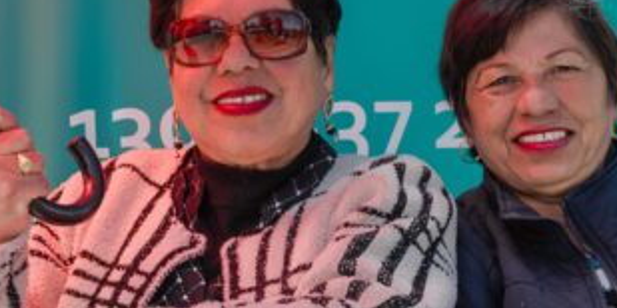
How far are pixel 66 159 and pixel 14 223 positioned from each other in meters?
1.16

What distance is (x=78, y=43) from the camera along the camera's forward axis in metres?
3.18

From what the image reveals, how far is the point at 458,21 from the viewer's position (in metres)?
2.47

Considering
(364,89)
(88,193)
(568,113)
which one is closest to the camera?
(88,193)

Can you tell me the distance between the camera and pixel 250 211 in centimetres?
229

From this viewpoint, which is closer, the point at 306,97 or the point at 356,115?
the point at 306,97

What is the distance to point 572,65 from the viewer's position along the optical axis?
2411mm

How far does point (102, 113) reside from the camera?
321 cm

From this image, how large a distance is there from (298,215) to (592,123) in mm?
552

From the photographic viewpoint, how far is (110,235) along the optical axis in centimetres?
224

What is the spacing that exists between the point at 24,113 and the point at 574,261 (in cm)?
141

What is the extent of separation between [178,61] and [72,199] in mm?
275

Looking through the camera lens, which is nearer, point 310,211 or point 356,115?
point 310,211

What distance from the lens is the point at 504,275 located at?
2.32 m

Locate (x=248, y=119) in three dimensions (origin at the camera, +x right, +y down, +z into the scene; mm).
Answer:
(-94, -55, 2251)

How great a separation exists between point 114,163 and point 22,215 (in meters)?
0.34

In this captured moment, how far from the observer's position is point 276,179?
7.55ft

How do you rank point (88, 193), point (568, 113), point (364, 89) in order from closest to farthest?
point (88, 193)
point (568, 113)
point (364, 89)

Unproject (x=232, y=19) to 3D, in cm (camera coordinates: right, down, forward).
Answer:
(-12, -21, 224)

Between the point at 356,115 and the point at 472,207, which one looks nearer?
the point at 472,207

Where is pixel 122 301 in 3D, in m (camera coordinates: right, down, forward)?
(-0.28, 0.22, 2.16)

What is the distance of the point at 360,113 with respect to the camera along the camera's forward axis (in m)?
3.19

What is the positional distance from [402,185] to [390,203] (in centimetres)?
6
